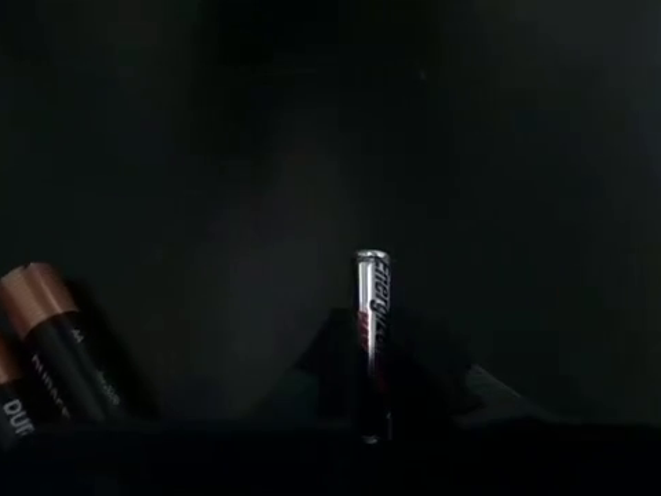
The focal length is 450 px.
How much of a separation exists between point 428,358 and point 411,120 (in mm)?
58

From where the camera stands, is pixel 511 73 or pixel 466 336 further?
pixel 511 73

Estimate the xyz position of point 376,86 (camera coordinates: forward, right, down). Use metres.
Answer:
(0.110, 0.011, -0.040)

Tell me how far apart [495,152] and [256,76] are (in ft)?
0.199

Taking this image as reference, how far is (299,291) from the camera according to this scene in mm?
96

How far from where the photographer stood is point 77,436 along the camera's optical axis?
1.34 inches

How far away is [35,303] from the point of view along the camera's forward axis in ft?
0.286

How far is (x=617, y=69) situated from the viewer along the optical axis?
4.34 inches

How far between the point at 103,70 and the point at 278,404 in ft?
0.322

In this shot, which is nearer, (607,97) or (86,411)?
(86,411)

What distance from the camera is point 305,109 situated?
0.108 meters

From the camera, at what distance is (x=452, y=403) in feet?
0.205

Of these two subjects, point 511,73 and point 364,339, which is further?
point 511,73

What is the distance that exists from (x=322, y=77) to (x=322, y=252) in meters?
0.045

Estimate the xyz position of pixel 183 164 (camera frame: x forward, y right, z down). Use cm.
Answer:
(10.4, -3.5, -2.0)

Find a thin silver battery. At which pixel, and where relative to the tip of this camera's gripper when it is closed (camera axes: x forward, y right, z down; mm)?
(373, 310), offset (-23, 0, -7)

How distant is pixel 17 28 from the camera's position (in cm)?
11.7

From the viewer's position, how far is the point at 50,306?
88 millimetres
